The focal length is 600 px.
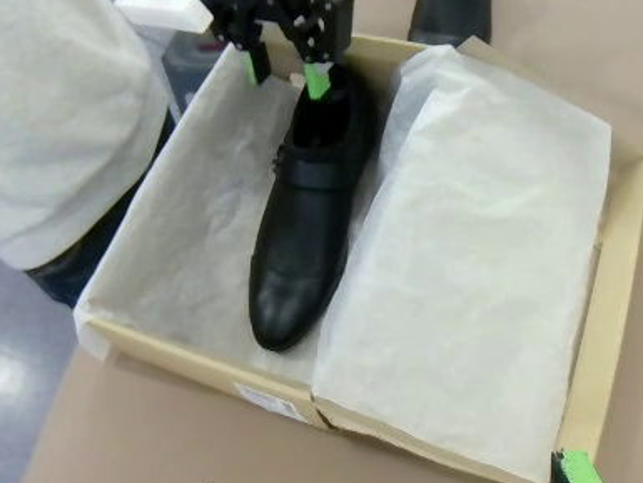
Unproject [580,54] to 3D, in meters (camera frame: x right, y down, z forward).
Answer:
(0.293, -0.224, 0.635)

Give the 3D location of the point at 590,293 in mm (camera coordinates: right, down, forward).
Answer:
(232, 42, 485)

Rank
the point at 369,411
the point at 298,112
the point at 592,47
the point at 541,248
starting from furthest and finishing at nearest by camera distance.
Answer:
the point at 592,47
the point at 298,112
the point at 541,248
the point at 369,411

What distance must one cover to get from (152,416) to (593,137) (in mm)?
460

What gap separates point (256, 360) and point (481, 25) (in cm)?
40.8

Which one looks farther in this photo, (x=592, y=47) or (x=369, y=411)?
(x=592, y=47)

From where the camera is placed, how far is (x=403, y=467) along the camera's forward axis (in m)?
0.458

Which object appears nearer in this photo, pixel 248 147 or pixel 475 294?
pixel 475 294

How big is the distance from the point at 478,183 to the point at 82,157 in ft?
1.316

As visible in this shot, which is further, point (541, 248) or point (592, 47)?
point (592, 47)

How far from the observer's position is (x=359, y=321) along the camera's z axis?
399 millimetres

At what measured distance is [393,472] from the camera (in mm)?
458

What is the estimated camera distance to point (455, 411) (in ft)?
1.283

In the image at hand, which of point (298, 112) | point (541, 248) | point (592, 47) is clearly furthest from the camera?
point (592, 47)

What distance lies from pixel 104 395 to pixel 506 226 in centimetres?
39.5

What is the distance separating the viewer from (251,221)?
588 millimetres

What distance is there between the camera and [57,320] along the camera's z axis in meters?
1.652

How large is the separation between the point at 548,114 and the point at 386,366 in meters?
0.253

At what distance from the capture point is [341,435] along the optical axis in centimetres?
48.0

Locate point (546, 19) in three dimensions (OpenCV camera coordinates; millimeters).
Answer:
(267, -278, 670)

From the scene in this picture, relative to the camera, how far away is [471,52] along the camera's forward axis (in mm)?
481

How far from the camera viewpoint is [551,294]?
445 mm

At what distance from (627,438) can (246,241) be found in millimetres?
391
